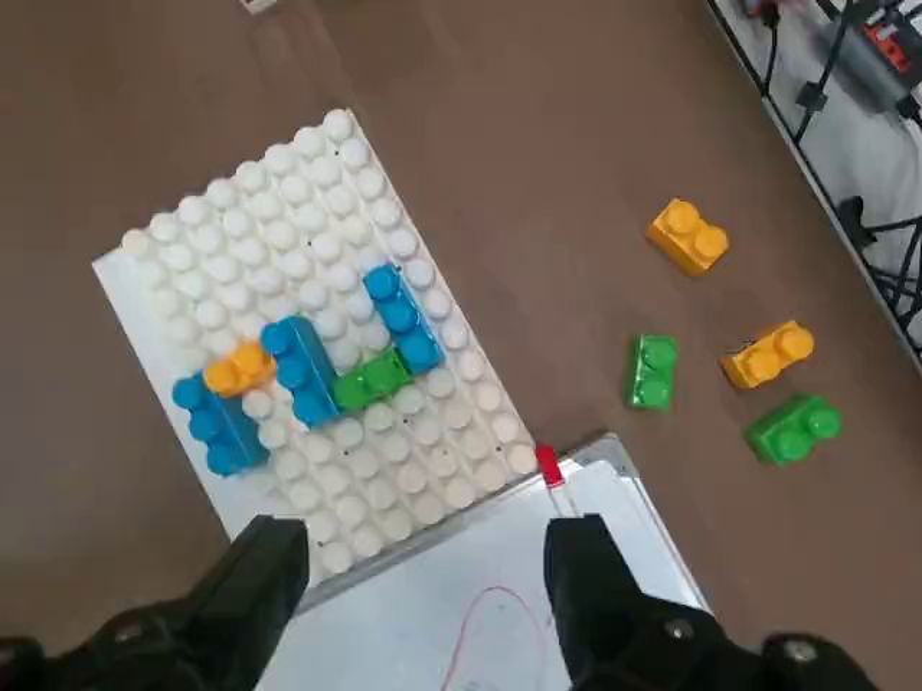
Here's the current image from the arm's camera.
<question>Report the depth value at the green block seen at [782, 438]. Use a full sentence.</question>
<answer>Seen from the camera, the green block seen at [782, 438] lies at a depth of 18.2 inches.</answer>
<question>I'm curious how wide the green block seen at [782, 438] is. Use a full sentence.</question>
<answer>To fit around the green block seen at [782, 438], the fingers should spread 1.9 inches.</answer>
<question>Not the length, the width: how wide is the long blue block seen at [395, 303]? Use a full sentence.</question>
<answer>The long blue block seen at [395, 303] is roughly 1.2 inches across.</answer>
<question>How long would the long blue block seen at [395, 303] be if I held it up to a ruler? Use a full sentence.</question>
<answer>Judging from the image, the long blue block seen at [395, 303] is about 3.8 inches long.</answer>
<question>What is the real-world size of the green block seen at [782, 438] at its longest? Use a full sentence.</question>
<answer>The object referred to as the green block seen at [782, 438] is roughly 2.8 inches long.</answer>
